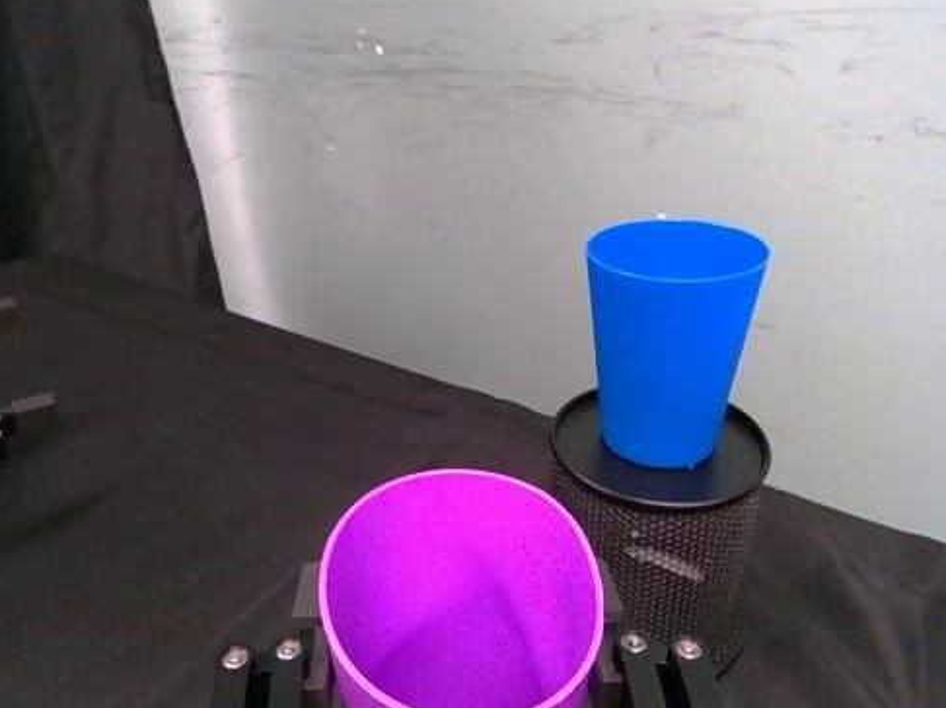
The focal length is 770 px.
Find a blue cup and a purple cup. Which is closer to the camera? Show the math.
Blue cup: at (676, 284), depth ~ 24.9 cm
Purple cup: at (460, 578), depth ~ 16.8 cm
Comparison: 16.8 < 24.9
Closer: purple cup
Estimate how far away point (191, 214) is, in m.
0.978
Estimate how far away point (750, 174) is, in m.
0.640
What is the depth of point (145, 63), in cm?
89.7
